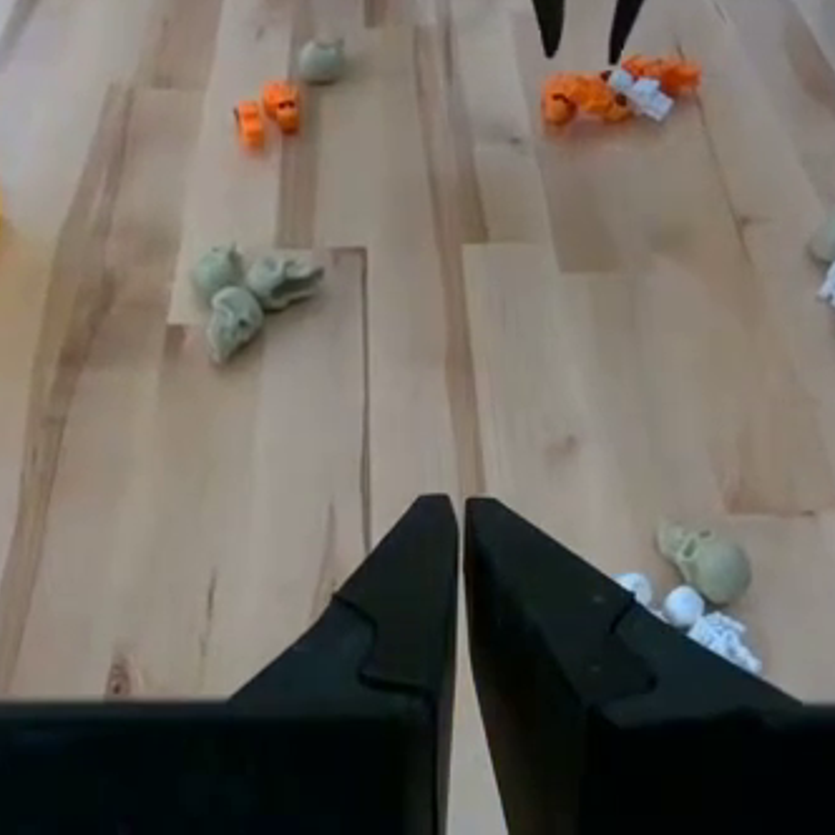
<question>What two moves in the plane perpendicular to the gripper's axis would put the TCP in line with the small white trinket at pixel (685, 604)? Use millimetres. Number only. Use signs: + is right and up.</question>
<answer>(88, -103)</answer>
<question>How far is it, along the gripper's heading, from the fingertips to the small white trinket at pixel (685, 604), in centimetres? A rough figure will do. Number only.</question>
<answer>13</answer>
